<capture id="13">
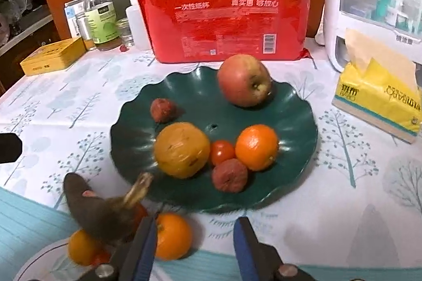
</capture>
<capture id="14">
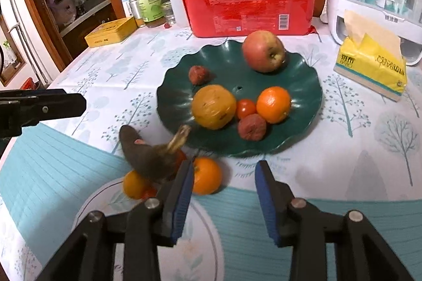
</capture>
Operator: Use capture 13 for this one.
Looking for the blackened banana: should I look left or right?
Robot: left
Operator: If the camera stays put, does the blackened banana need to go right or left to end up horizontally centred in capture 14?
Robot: right
